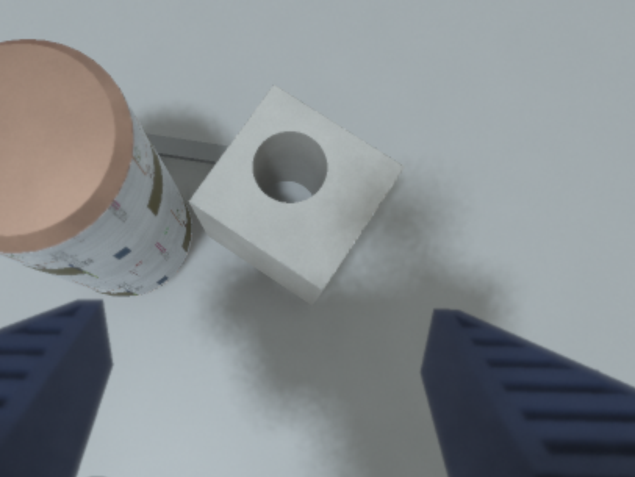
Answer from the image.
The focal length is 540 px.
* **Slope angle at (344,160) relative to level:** 0 deg
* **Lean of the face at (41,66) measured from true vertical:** 90 deg
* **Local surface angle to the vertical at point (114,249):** 0 deg
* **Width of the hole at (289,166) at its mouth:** 3.0 centimetres
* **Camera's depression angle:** 77 deg
